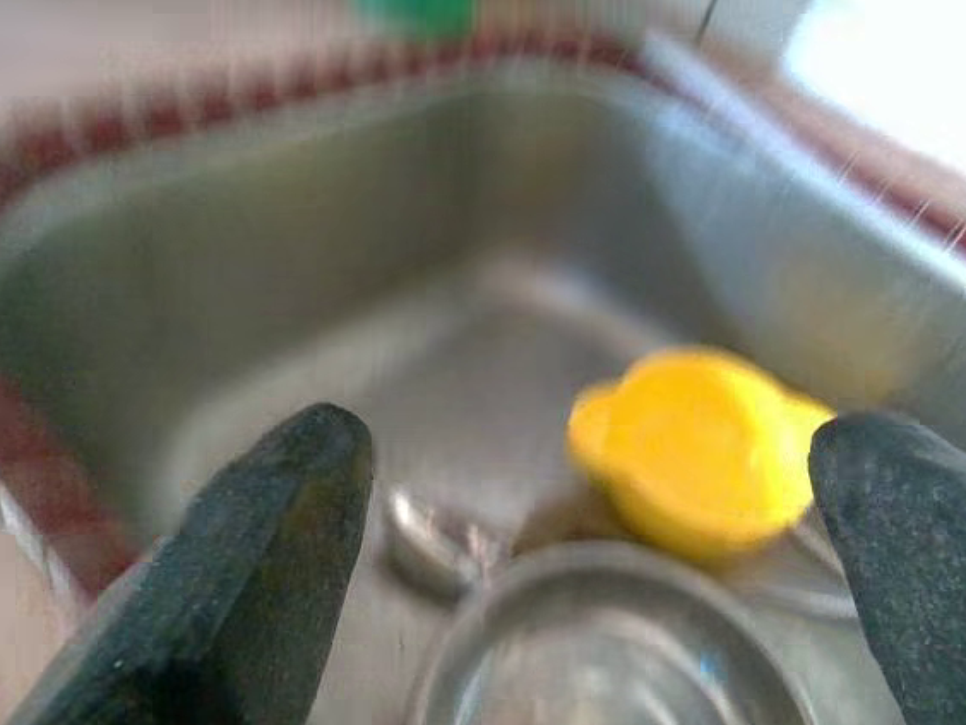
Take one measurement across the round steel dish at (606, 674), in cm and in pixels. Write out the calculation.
Actual span ~ 14.6 cm
Edge pixels: (423, 674), (785, 674)
Span in the image = 785 - 423 = 362 px
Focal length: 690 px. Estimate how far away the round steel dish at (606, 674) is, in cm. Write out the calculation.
Distance from the camera = focal length * actual span / span in the image = 690 * 14.6 / 362 = 27.8 cm
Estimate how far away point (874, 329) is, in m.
0.330
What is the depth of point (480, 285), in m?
0.413
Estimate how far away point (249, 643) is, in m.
0.062
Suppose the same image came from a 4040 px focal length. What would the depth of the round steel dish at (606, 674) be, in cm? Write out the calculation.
Distance from the camera = focal length * actual span / span in the image = 4040 * 14.6 / 362 = 162.9 cm
